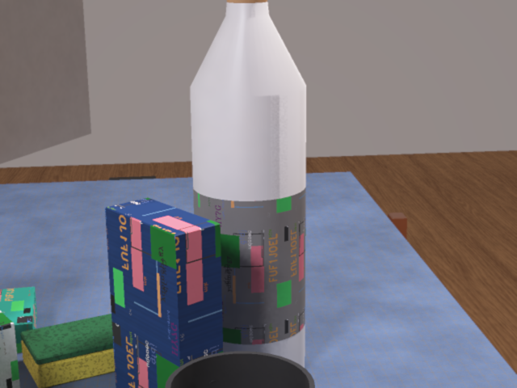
Query: Give me the depth of the spot at (52, 238). A rough figure will do. Answer in a sentence.
Result: The distance from the camera to the spot at (52, 238) is 104 centimeters.
Query: Could you figure out which of the spot at (260, 375) and the bottle at pixel (254, 179) is farther away? Answer in a sentence.
Result: Of the spot at (260, 375) and the bottle at pixel (254, 179), the more remote from the camera is the bottle at pixel (254, 179).
Query: Need depth of the spot at (344, 159) from the camera. A rough figure will do. Answer in a sentence.
Result: In camera coordinates, the spot at (344, 159) has a depth of 519 centimeters.
Query: I'm checking: the sponge at pixel (69, 351) further than 100 centimeters from the camera?
Result: nope
